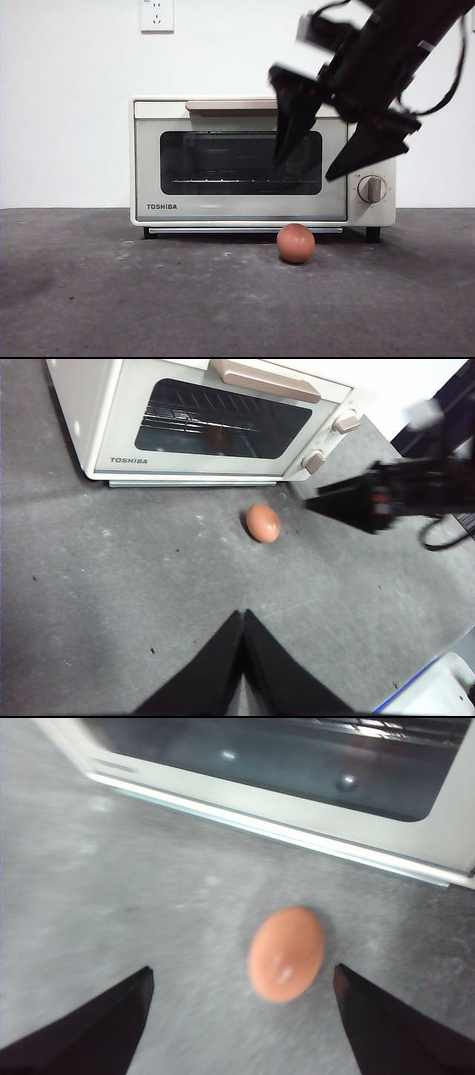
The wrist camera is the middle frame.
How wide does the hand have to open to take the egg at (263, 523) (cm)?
4.5 centimeters.
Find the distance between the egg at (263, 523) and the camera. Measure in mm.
462 millimeters.
